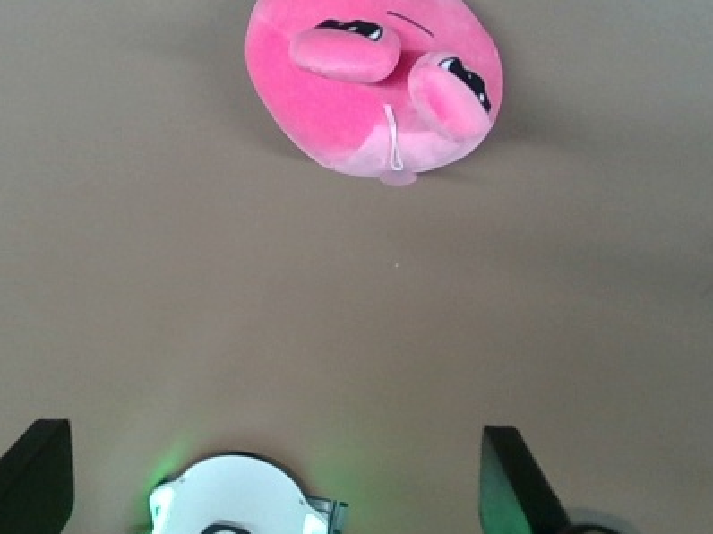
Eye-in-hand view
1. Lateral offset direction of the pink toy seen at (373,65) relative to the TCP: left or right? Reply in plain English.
For alignment with the pink toy seen at (373,65), the direction of travel is right.
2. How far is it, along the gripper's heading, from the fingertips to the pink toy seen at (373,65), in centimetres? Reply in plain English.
Ignoring sideways offset, the pink toy seen at (373,65) is ahead of the fingertips along the approach axis by 22.7 centimetres.
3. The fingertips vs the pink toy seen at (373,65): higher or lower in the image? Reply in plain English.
In the image, the fingertips appear lower than the pink toy seen at (373,65).
